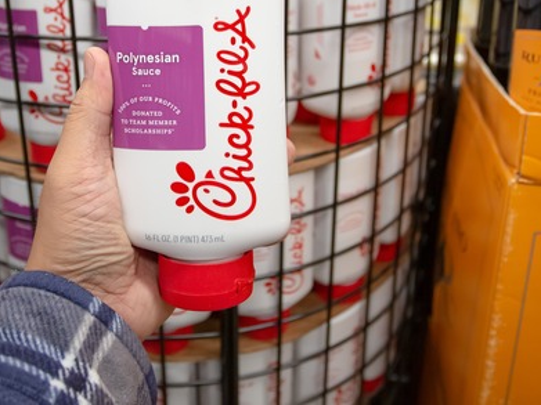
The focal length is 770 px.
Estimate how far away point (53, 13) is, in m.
0.522
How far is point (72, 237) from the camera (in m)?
0.445
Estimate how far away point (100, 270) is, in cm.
46.1
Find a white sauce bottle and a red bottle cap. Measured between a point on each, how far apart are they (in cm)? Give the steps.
White sauce bottle: pixel (199, 125), depth ≈ 40.9 cm
Red bottle cap: pixel (206, 282), depth ≈ 43.0 cm
Offset across the image ≈ 8.9 cm
Depth offset = 43.0 - 40.9 = 2.1 cm
Total distance = sqrt(offset across the image^2 + depth offset^2) = sqrt(8.9^2 + 2.1^2) = 9.1 cm
